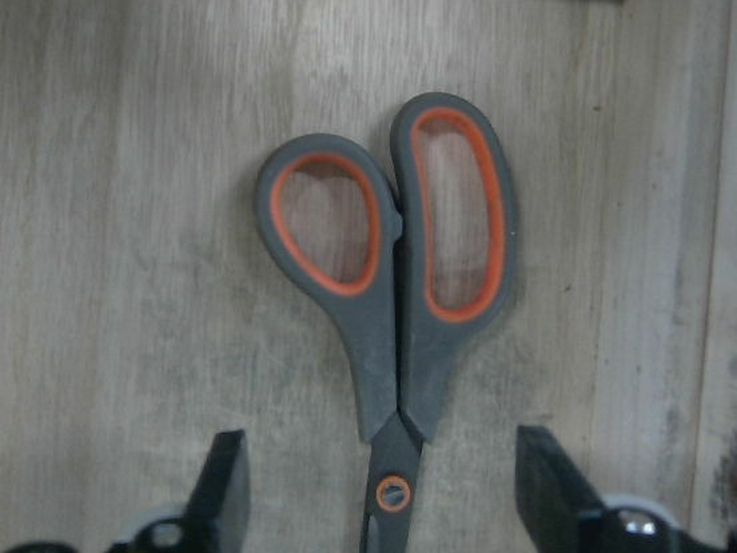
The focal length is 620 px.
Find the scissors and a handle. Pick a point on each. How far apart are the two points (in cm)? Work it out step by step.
Scissors: at (403, 338), depth ≈ 18.4 cm
Handle: at (435, 329), depth ≈ 18.4 cm
Offset across the image ≈ 1.0 cm
Depth offset = 18.4 - 18.4 = 0.0 cm
Straight-line distance = √(offset across the image² + depth offset²) = √(1.0² + 0.0²) = 1.0 cm
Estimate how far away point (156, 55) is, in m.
0.183
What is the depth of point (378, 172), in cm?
18.3
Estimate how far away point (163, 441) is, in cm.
18.9
